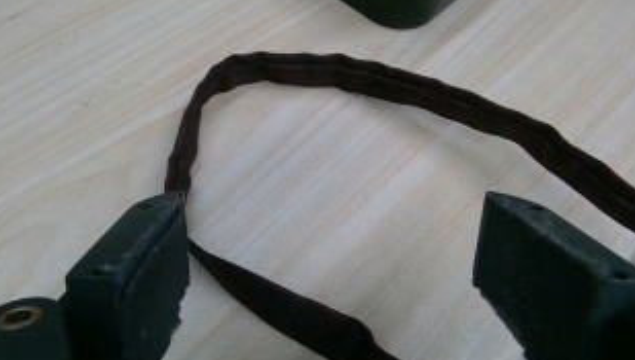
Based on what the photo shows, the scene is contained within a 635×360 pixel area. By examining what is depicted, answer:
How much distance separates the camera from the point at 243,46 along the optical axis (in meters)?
0.179

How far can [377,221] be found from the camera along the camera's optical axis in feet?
0.483

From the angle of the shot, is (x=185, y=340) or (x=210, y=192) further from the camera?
(x=210, y=192)

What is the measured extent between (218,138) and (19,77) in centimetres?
8.1

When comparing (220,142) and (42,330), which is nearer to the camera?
(42,330)

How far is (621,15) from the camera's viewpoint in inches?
8.11

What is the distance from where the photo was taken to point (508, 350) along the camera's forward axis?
0.131 m

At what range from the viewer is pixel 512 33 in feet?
0.638

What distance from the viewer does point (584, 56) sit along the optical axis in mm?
192

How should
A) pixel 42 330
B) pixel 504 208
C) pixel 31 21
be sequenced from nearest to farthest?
pixel 42 330, pixel 504 208, pixel 31 21

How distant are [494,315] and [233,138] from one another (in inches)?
4.02

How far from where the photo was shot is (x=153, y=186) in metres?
0.146

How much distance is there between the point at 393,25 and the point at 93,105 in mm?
122

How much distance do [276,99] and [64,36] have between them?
0.296 feet

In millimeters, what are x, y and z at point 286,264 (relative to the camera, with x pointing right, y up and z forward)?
(-10, -26, 137)

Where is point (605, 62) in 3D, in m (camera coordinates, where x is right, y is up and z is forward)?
(0.118, 0.048, 0.191)

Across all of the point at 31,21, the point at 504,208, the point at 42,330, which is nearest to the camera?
the point at 42,330

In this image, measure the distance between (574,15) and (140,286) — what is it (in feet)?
0.699

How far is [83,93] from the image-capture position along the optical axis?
16.2 cm

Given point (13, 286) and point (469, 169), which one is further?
point (469, 169)

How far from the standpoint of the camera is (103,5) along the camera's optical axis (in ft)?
0.603

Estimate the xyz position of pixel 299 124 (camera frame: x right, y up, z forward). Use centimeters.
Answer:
(-0.7, 2.0, 16.3)

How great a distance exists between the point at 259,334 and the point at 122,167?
0.239 feet
